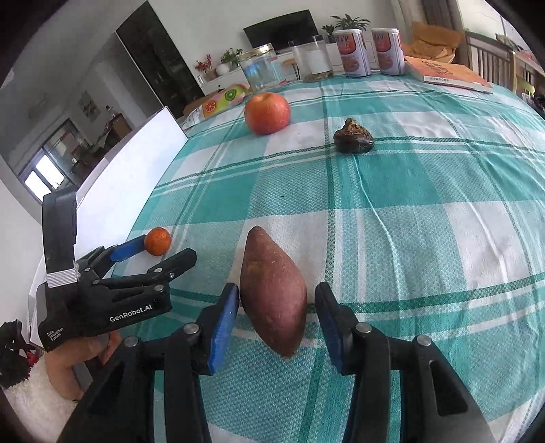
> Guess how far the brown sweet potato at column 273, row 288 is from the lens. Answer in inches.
It's roughly 4.0 in from the lens.
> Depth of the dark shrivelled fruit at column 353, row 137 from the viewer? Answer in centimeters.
17.6 cm.
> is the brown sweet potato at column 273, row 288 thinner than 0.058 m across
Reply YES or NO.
YES
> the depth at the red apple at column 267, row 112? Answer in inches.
Approximately 9.9 in.
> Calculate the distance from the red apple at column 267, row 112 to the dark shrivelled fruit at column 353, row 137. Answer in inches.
About 5.3 in.
